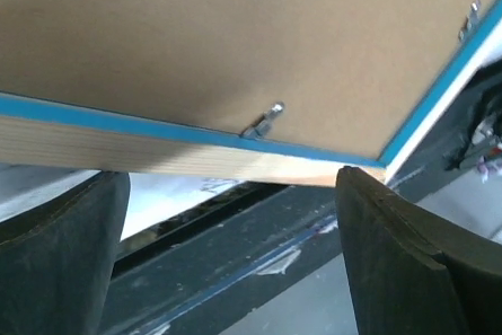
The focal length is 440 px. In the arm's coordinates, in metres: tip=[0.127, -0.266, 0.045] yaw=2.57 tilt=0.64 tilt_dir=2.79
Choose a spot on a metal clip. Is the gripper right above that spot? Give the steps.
Metal clip: pixel (258, 130)
Spot straight below the gripper: (203, 142)
Error right in the picture ≈ 0.029 m
Error up in the picture ≈ -0.014 m (as if seen from straight overhead; perspective puts the point's pixel above the landing spot)
Picture right, in the arm's axes = (cos(yaw), sin(yaw)) = (cos(2.57), sin(2.57)) = (-0.841, 0.541)
Picture up, in the arm's axes = (-sin(yaw), cos(yaw)) = (-0.541, -0.841)
Move = error right × picture right + error up × picture up = 0.029 × (-0.841, 0.541) + (-0.014) × (-0.541, -0.841) = (-0.017, 0.027) m
Target = tip + move = (0.127, -0.266) + (-0.017, 0.027) = (0.110, -0.239) m
Distance to move = √((-0.017)² + 0.027²) = 0.032 m
Lined up (within 0.02 m)? 0.032 ≥ 0.02, so no
